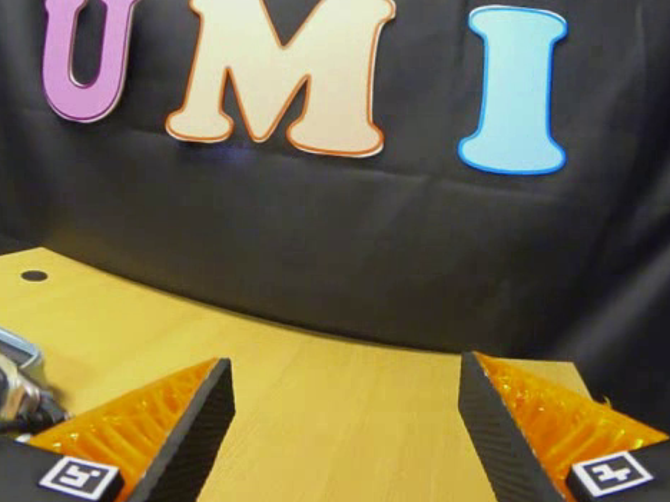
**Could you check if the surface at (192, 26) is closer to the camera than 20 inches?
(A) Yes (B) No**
B

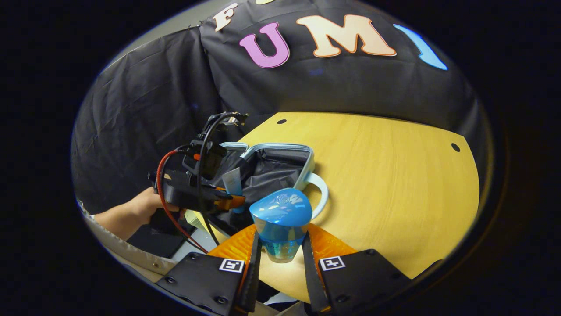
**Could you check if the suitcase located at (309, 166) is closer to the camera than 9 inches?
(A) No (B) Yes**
A

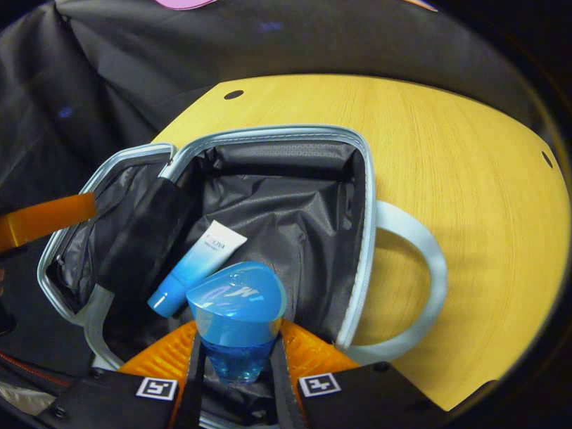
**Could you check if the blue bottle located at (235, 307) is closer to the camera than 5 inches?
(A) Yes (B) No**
A

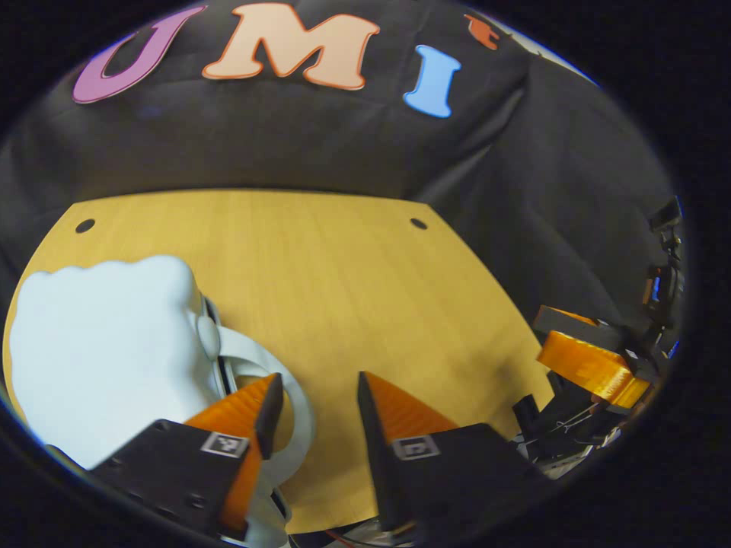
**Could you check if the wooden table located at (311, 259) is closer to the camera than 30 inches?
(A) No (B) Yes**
B

